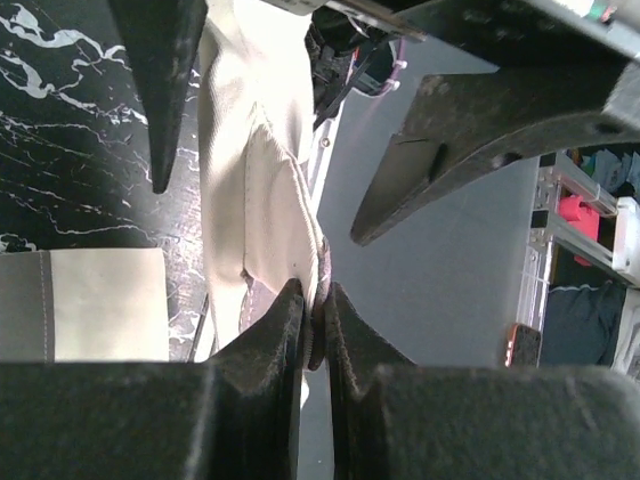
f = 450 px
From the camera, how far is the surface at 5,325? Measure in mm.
309 mm.

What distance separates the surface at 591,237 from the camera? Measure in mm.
859 mm.

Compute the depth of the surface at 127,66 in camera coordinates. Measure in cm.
37 cm.

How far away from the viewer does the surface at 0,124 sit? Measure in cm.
32 cm.

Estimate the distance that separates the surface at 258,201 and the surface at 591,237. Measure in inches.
35 in.

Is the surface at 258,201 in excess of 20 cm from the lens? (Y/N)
N.

